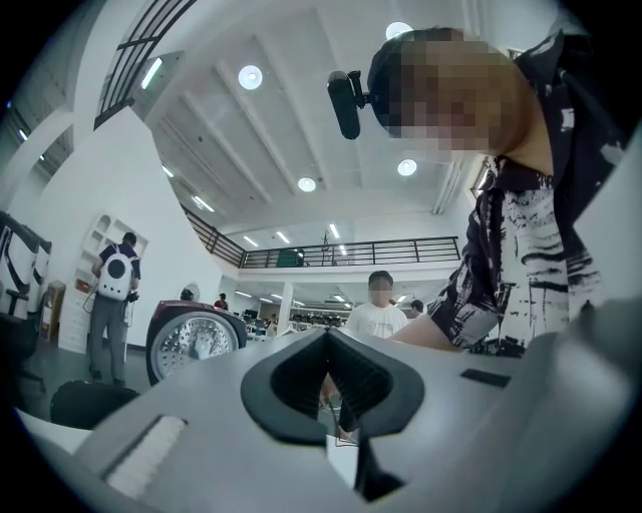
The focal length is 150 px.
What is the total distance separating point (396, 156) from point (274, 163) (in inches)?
171.79

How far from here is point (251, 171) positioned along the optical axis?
17.448 ft

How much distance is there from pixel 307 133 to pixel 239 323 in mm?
5163

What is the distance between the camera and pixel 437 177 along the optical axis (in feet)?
14.40

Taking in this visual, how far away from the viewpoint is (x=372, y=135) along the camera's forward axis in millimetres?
3721

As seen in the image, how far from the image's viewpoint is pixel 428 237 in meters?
4.28

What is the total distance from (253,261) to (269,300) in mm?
3479

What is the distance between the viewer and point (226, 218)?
759.3 cm

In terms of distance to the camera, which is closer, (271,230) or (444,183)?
(444,183)

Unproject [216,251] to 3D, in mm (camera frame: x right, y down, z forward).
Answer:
(-3887, -94, 4838)

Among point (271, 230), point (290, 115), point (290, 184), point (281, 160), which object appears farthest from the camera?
point (271, 230)

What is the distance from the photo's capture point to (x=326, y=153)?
178.49 inches

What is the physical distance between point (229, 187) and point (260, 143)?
2640mm

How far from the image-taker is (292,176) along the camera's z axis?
5.64 m

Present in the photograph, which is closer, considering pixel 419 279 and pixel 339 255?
pixel 419 279

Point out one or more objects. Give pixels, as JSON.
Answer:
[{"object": "white backpack", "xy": [116, 276]}, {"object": "white T-shirt", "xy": [378, 316]}]

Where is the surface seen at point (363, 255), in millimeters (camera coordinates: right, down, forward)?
(1304, 46, 4835)

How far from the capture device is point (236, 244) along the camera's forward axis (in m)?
5.73
